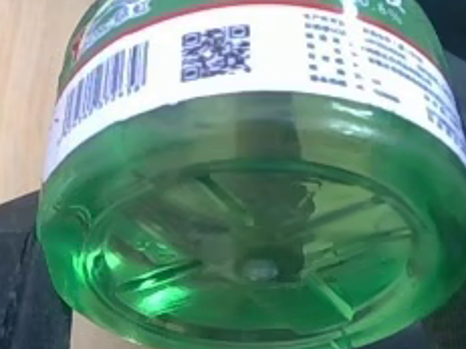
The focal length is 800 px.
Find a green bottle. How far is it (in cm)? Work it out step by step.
Position in the image: (261, 196)
Opposite edges: (53, 127), (458, 127)
Size in pixels = 458 - 53 = 405 px
Physical size: about 3.9 cm
Depth = focal length * physical size / size in pixels = 800 * 3.9 / 405 = 7.7 cm
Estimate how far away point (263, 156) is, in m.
0.07
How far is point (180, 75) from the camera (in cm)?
7.0
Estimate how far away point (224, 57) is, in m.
0.07
